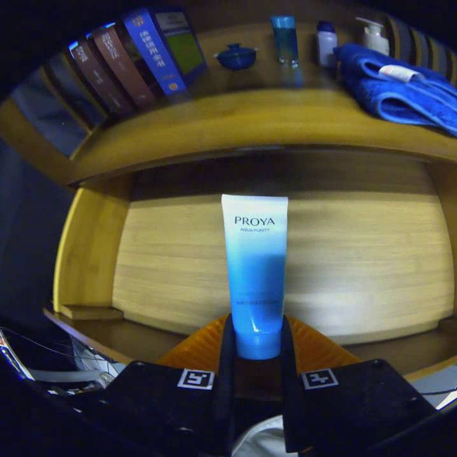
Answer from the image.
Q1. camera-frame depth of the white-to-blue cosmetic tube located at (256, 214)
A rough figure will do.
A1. 119 mm.

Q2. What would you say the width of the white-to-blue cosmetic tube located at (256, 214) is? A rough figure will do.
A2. 32 mm.

